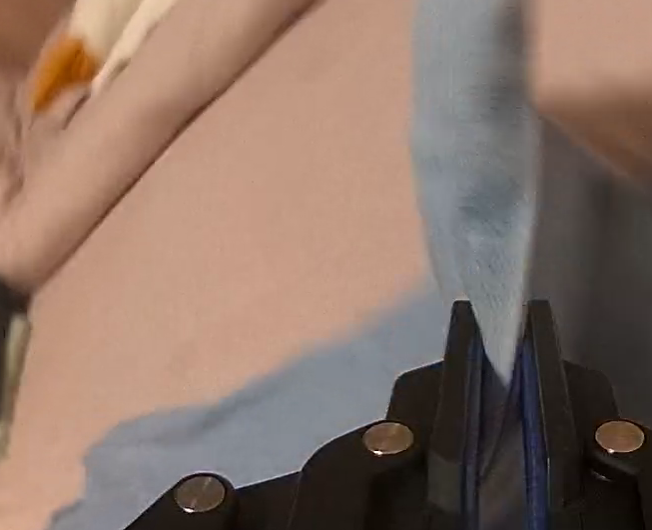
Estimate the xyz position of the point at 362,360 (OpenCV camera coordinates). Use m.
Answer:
(0.014, 0.038, 0.245)

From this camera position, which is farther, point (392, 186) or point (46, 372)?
point (46, 372)

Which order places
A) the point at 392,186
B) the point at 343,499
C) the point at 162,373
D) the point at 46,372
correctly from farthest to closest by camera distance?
1. the point at 46,372
2. the point at 162,373
3. the point at 392,186
4. the point at 343,499

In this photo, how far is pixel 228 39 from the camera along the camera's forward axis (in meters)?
0.530

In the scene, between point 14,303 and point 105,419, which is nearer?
point 105,419

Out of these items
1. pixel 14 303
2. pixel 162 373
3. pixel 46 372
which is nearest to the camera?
pixel 162 373

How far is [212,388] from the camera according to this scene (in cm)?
31.5

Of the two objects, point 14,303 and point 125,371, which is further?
point 14,303

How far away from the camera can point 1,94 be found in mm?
1200

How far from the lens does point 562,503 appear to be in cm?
7.3

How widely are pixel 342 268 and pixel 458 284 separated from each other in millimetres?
153

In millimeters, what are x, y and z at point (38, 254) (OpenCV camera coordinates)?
(-336, 1, 665)

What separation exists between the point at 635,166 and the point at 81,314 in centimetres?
49.6

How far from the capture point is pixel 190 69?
549 millimetres

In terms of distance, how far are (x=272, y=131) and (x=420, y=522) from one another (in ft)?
1.261

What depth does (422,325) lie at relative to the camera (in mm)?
231

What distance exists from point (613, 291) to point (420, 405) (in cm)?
11.2

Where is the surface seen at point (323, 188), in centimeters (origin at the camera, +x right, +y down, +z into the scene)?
(-0.2, -4.1, 33.9)

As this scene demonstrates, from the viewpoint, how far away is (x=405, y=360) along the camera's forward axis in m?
0.228

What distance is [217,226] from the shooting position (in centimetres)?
41.9

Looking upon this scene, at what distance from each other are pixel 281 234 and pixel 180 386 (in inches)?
4.10

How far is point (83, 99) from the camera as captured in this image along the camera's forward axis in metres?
0.800
